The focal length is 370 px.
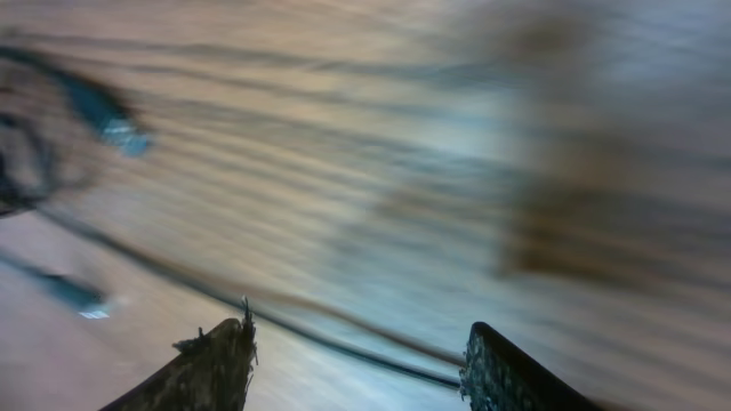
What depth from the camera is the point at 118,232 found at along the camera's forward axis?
187 millimetres

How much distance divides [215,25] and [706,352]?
7.05 inches

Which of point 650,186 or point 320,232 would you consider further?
point 320,232

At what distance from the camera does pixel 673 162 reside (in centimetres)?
8.9

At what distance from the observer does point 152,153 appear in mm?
162

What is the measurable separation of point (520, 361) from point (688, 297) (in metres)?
0.059

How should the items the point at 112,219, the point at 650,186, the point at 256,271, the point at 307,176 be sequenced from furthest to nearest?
the point at 112,219 → the point at 256,271 → the point at 307,176 → the point at 650,186

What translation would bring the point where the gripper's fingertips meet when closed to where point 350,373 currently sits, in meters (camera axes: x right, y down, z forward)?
(-0.005, 0.033, 0.052)

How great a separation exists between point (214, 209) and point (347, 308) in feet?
0.228

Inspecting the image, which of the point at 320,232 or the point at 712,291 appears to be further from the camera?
the point at 320,232

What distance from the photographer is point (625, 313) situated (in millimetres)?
101

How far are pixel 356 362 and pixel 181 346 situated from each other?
10.2cm

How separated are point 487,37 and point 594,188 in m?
0.049

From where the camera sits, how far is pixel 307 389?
0.522 feet

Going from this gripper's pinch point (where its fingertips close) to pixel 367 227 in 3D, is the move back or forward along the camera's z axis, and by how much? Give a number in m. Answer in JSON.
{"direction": "forward", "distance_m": 0.033}

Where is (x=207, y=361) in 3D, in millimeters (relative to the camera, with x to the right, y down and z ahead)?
(-29, 30, 69)

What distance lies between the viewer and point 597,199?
97 millimetres

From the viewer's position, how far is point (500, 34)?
9.7 centimetres

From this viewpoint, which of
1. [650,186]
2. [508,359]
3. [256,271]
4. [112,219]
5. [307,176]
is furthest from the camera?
[112,219]

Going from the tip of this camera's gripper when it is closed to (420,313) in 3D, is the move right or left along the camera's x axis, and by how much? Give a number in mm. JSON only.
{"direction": "right", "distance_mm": 20}

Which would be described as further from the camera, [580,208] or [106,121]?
[106,121]

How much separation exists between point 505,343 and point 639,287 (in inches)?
1.90

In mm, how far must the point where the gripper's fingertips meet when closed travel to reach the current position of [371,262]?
38

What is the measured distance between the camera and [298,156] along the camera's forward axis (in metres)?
0.132

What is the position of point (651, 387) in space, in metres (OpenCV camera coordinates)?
(0.081, 0.052, 0.103)

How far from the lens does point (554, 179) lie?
0.328ft

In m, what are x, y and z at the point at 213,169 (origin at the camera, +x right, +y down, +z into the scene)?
(-0.060, -0.014, 0.150)
